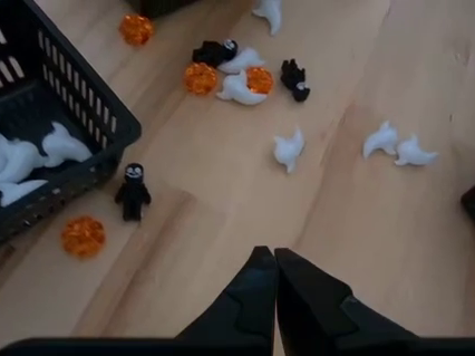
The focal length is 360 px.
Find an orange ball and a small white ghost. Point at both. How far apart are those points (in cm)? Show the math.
Orange ball: pixel (136, 28), depth ≈ 26.2 cm
Small white ghost: pixel (412, 155), depth ≈ 27.9 cm
Difference in the image plane ≈ 22.7 cm
Depth difference = 27.9 - 26.2 = 1.7 cm
Straight-line distance = √(difference in the image plane² + depth difference²) = √(22.7² + 1.7²) = 22.8 cm
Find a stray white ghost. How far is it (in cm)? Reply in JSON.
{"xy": [290, 145], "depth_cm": 25.3}
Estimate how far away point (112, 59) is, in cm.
25.7
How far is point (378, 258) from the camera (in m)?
0.25
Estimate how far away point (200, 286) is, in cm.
21.3
